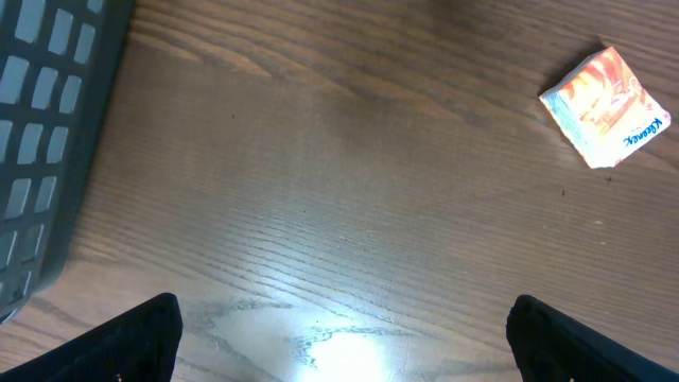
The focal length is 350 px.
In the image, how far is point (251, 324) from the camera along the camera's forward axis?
0.988 feet

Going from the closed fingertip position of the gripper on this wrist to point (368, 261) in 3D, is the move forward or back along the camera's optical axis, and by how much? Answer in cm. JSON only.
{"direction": "forward", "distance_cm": 19.9}

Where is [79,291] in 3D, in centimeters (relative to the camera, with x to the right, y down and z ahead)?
(-23.4, 8.8, 30.3)

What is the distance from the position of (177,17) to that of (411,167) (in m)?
0.230

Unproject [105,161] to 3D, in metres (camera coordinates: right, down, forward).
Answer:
(-0.203, -0.026, 0.294)

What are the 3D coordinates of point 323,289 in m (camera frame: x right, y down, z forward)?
(-0.016, 0.084, 0.297)

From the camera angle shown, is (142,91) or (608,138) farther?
(142,91)

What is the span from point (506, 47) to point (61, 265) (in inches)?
16.55

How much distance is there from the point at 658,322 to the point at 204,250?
0.393 meters

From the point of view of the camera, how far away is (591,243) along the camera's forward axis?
288 mm

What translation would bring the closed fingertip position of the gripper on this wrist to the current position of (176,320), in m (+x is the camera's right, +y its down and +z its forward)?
(-0.045, 0.002, 0.000)

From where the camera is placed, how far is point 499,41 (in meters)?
0.278

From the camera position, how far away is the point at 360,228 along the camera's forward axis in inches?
11.51

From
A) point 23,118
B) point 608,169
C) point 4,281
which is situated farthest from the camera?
point 608,169

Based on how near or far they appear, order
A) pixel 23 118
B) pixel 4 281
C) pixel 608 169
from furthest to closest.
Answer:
pixel 608 169
pixel 4 281
pixel 23 118

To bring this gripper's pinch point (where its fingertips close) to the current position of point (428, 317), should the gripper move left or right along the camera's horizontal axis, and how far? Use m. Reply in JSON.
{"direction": "right", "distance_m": 0.075}

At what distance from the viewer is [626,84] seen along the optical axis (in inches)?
9.76

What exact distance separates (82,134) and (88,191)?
57 millimetres

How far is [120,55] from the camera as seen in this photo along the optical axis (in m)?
0.285

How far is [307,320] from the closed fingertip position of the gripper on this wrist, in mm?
221

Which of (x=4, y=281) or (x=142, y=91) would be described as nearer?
(x=4, y=281)

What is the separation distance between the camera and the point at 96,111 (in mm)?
273

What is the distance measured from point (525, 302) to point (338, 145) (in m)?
0.217

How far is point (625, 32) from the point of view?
275 millimetres

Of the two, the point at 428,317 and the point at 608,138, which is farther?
the point at 428,317

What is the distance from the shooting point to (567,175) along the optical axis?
284mm

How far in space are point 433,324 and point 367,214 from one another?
0.111 metres
